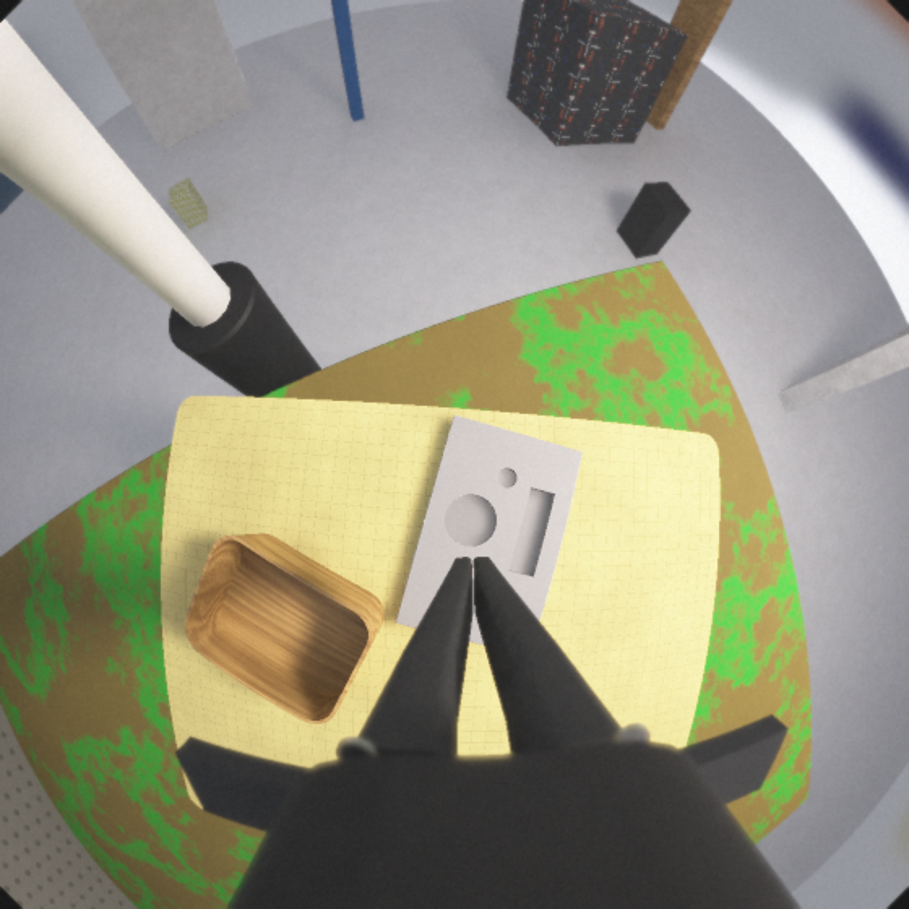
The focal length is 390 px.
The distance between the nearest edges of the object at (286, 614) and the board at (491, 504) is 0.01 meters.
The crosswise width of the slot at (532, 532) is 0.02 meters.
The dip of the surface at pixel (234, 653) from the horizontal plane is 90 degrees.
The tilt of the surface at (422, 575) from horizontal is 0 degrees.
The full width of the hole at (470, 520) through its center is 0.03 meters.
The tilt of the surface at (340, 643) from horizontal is 0 degrees.
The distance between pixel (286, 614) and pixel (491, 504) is 0.17 meters.
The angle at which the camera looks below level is 80 degrees.
